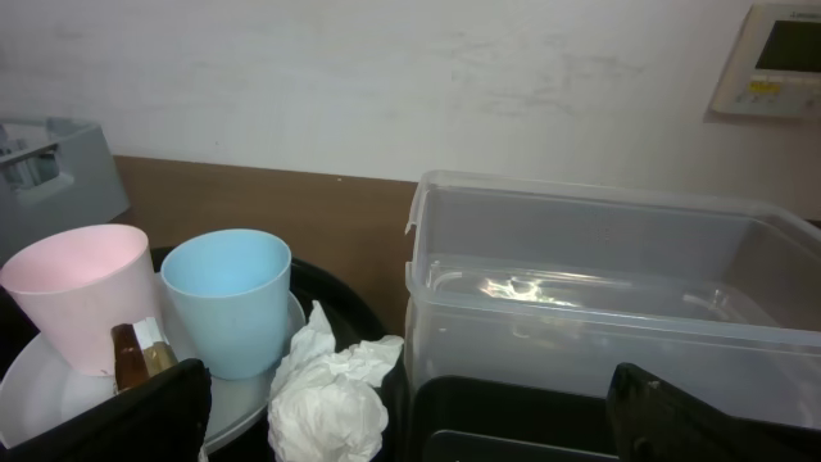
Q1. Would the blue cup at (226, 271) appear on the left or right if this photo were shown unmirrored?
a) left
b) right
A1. a

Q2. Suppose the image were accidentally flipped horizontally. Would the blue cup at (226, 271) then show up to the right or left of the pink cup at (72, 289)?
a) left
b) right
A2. a

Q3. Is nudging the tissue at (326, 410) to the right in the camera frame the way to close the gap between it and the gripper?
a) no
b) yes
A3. b

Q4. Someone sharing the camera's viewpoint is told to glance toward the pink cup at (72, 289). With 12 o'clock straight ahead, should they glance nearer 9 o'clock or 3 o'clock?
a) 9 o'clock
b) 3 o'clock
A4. a

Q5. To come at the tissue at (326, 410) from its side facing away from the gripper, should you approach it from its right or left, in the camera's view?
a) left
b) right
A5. a

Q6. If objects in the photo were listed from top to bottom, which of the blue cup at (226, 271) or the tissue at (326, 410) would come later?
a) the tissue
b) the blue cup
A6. a

